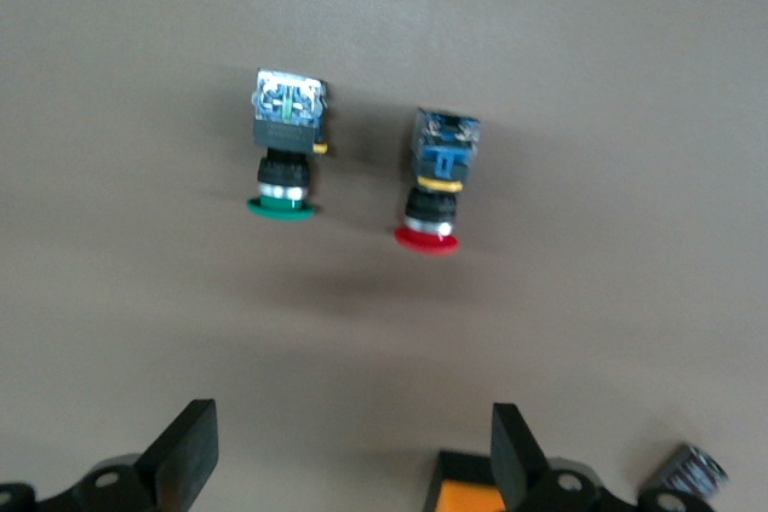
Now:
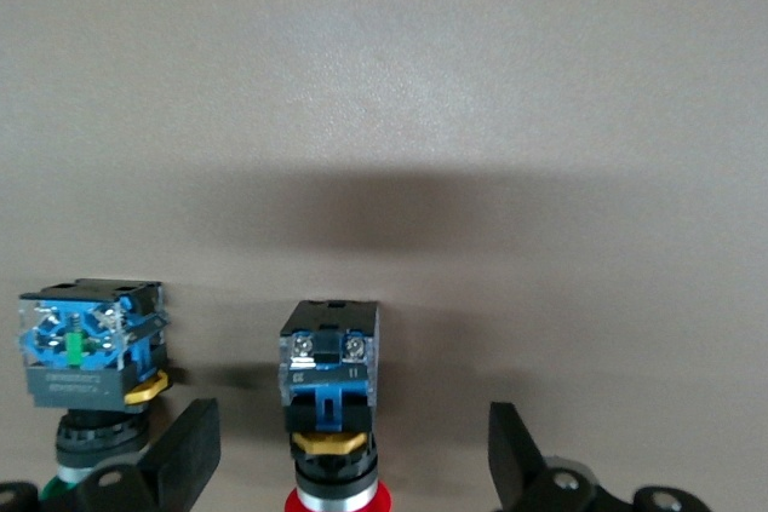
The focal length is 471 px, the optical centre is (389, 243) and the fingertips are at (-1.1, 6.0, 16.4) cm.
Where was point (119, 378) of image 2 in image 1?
[313, 132]
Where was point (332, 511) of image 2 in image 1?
[425, 230]
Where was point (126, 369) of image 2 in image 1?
[316, 128]
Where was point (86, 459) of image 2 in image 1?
[282, 181]
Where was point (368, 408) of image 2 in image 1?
[467, 169]
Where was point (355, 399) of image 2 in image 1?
[460, 163]
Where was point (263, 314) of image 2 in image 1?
[390, 114]
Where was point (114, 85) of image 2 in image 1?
out of view
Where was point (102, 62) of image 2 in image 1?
out of view
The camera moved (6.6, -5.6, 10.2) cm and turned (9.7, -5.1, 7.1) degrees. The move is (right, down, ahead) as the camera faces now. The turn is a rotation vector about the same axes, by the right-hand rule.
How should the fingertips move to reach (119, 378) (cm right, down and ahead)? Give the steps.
In image 1: (313, 132)
Lens distortion: small
Without the rotation = (313, 132) rotated by (-9.7, 5.1, -7.1) degrees = (349, 222)
Parallax in x = 349 - 119 = 230 px
Pixels from centre = 349 - 389 = -40 px
Depth = (focal length × move right - pixels from centre × move ahead) / parallax = (471 × 6.6 - (-40) × 10.2) / 230 = (3108.6 - (-408)) / 230 = 3516.6 / 230 = 15.3 cm
Right of the camera = (x - centre x) × depth / focal length = (119 - 389) × 15.3 / 471 = -8.8 cm
Down from the camera = (y - centre y) × depth / focal length = (378 - 243) × 15.3 / 471 = 4.4 cm
From the fingertips = (right, down, depth) - fingertips = (-8.8, 4.4, 15.3) - (-1.1, 6.0, 16.4) = (-7.7, -1.6, -1.1) cm
Would closing now pinch that exact spot? no
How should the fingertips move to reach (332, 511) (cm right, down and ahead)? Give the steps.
In image 1: (425, 230)
Lens distortion: small
Without the rotation = (425, 230) rotated by (-9.7, 5.1, -7.1) degrees = (471, 303)
Parallax in y = 303 - 511 = -208 px
Pixels from centre = 303 - 243 = 60 px
Depth = (focal length × move down - pixels from centre × move ahead) / parallax = (471 × (-5.6) - 60 × 10.2) / (-208) = (-2637.6 - 612) / (-208) = -3249.6 / (-208) = 15.6 cm
Right of the camera = (x - centre x) × depth / focal length = (332 - 389) × 15.6 / 471 = -1.9 cm
Down from the camera = (y - centre y) × depth / focal length = (511 - 243) × 15.6 / 471 = 8.9 cm
From the fingertips = (right, down, depth) - fingertips = (-1.9, 8.9, 15.6) - (-1.1, 6.0, 16.4) = (-0.8, 2.9, -0.8) cm
Would closing now pinch that exact spot? no
